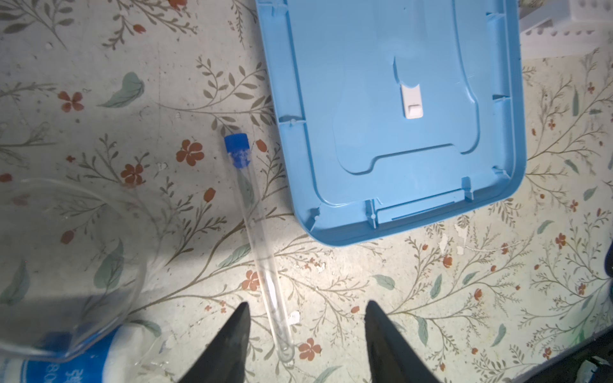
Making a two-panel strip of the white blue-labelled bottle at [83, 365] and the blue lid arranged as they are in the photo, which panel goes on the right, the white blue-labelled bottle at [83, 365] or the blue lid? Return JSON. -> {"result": "the blue lid"}
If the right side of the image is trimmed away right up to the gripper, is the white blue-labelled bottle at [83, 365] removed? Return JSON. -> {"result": "no"}
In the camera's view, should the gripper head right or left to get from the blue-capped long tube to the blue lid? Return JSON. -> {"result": "right"}
